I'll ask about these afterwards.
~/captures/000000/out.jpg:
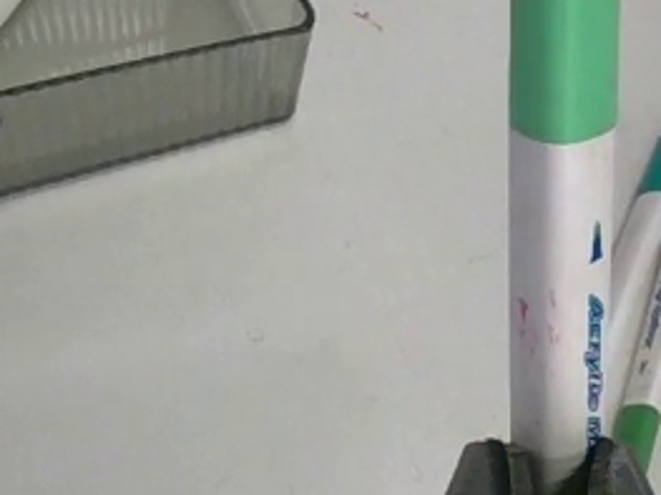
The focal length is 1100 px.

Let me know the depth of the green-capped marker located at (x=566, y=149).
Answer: 0.116 metres
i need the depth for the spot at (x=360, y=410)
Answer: 0.327 metres
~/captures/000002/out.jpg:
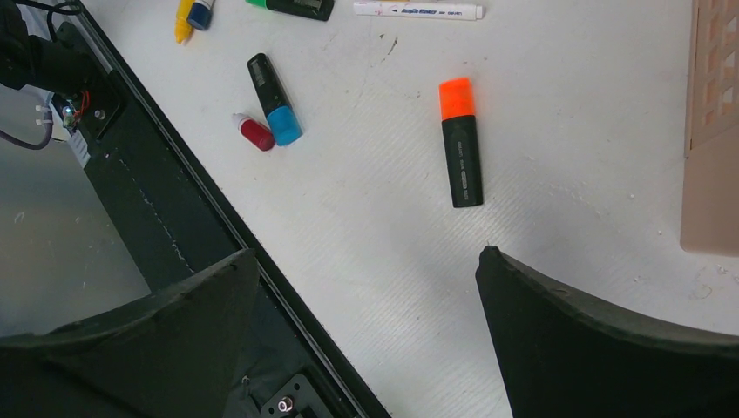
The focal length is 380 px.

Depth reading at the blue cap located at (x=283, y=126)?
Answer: 0.370 metres
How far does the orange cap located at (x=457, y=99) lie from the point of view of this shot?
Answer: 0.305 metres
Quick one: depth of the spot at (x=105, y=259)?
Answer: 0.487 metres
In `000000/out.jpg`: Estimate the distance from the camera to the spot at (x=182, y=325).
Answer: 0.334 metres
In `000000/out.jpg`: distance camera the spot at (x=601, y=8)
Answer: 0.114 metres
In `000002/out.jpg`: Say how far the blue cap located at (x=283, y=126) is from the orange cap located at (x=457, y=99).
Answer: 0.169 metres
